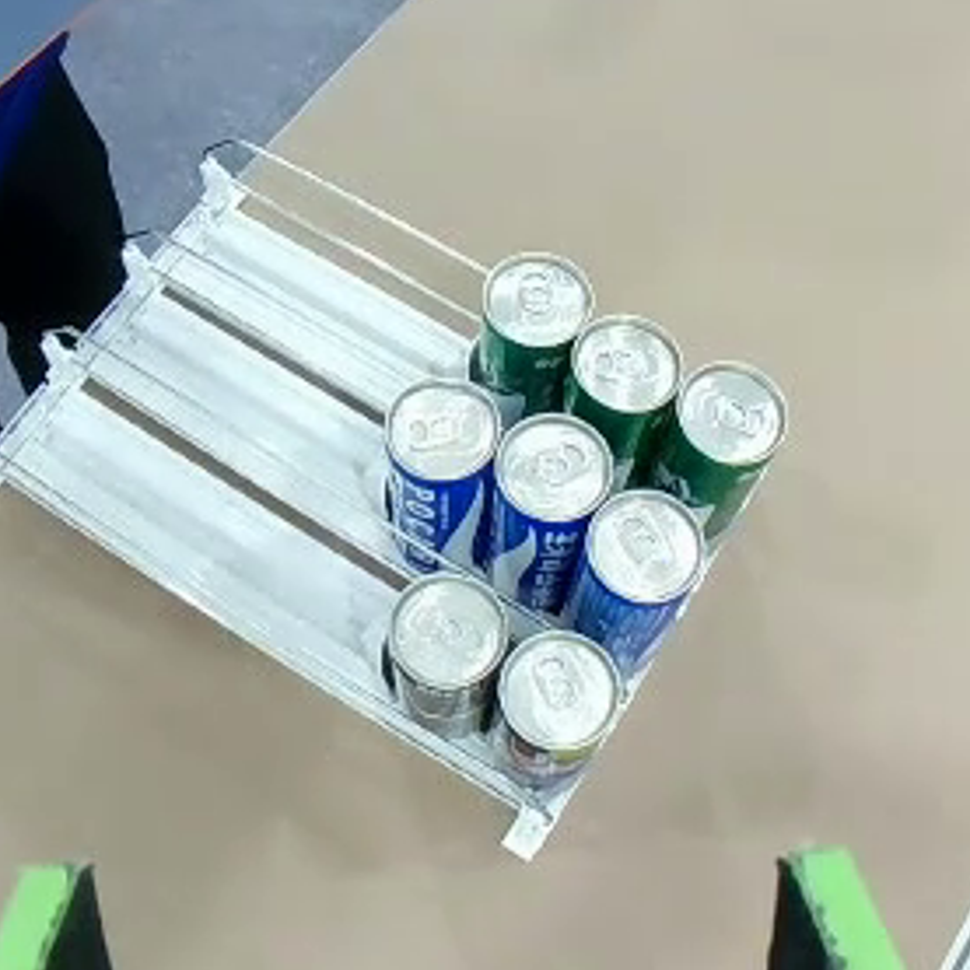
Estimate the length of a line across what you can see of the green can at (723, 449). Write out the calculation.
Real span ≈ 4.6 cm
Edge pixels: (670, 422), (761, 468)
Span in pixels = sqrt((761 - 670)^2 + (468 - 422)^2) = 102 px
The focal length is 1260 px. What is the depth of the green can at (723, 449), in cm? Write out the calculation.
Distance = focal length * real span / span in pixels = 1260 * 4.6 / 102 = 56.8 cm
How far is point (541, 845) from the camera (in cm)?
62.1
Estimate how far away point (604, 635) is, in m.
0.584
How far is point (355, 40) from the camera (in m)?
2.024
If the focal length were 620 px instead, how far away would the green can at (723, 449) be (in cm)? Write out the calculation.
Distance = focal length * real span / span in pixels = 620 * 4.6 / 102 = 28.0 cm
